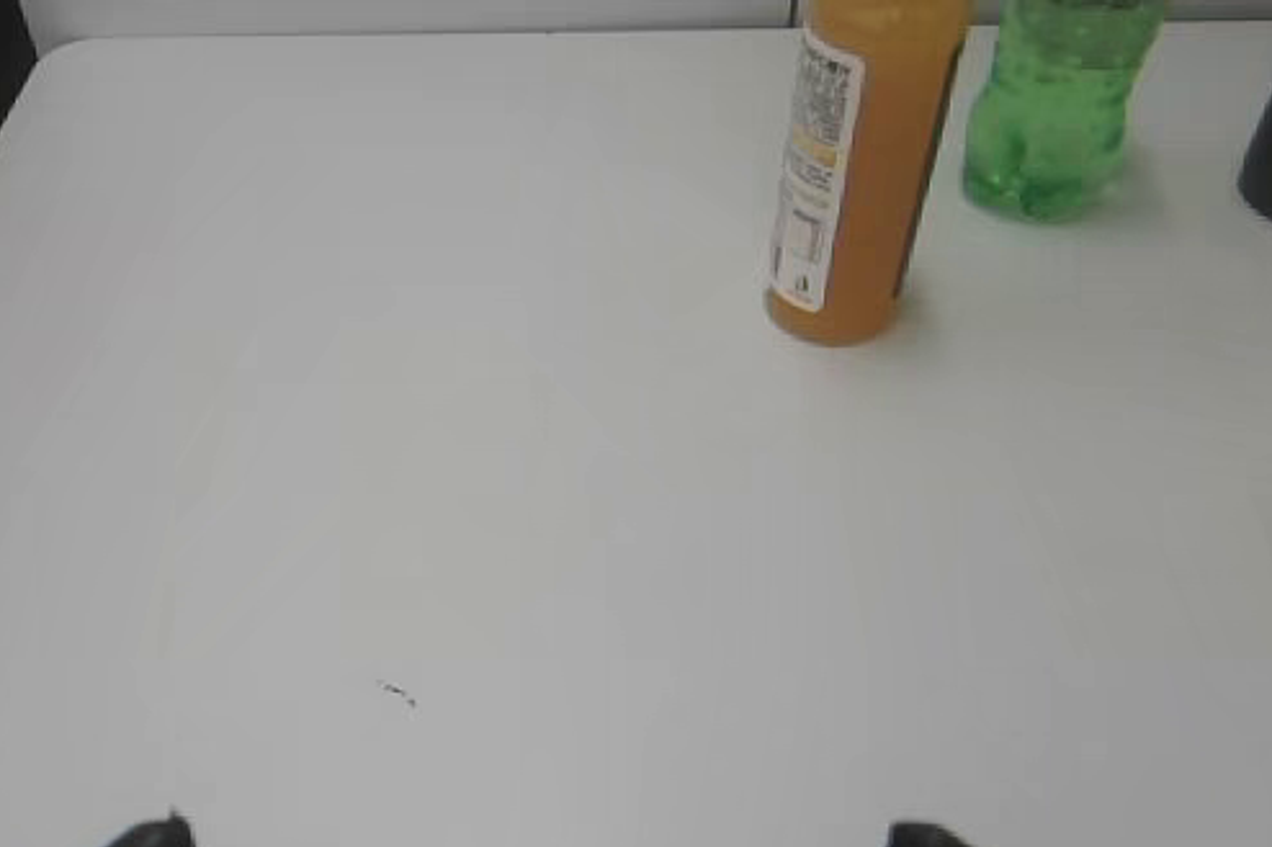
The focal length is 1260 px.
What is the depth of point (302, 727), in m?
0.353
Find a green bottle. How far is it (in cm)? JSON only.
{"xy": [1051, 109], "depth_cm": 45.8}
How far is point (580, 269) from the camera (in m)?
0.484
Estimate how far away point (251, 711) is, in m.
0.356
